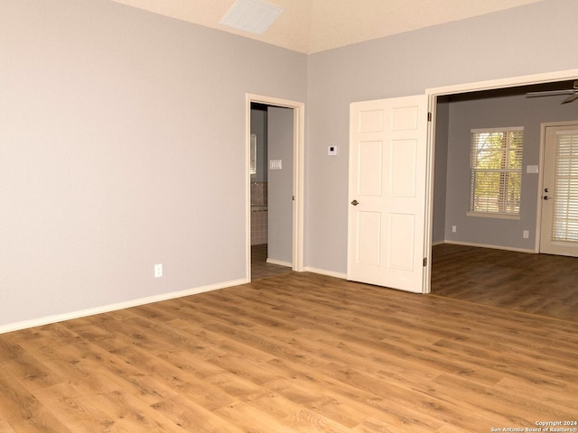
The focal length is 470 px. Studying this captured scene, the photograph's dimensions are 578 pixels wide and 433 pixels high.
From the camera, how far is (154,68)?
14.7 feet

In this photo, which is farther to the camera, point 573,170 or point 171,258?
point 573,170

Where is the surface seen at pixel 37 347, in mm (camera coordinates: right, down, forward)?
(-1809, 945, 3408)

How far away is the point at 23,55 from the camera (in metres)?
3.71

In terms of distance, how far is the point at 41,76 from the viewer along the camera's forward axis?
150 inches

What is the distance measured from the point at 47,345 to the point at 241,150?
9.12 ft

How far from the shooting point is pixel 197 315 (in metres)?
4.24

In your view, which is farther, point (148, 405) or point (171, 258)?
point (171, 258)

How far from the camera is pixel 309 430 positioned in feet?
7.63

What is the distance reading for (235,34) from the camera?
5.11 meters

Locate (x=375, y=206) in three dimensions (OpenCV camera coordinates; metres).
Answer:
(0.97, -0.12, 5.32)

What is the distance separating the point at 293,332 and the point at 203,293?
60.8 inches

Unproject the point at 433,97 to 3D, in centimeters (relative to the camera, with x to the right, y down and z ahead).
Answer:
(149, -123, 491)

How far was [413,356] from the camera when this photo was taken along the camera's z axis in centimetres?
329

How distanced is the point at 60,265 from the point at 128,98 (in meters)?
1.60

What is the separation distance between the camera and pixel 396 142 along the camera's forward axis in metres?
5.08

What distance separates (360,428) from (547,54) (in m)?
3.57

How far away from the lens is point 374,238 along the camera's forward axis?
5.35 m

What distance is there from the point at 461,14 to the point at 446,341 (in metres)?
3.07

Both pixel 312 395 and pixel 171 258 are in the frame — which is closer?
pixel 312 395

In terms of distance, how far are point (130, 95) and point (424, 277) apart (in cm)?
346

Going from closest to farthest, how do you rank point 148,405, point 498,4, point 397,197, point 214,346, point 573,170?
point 148,405, point 214,346, point 498,4, point 397,197, point 573,170

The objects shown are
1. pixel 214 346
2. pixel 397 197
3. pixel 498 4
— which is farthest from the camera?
pixel 397 197
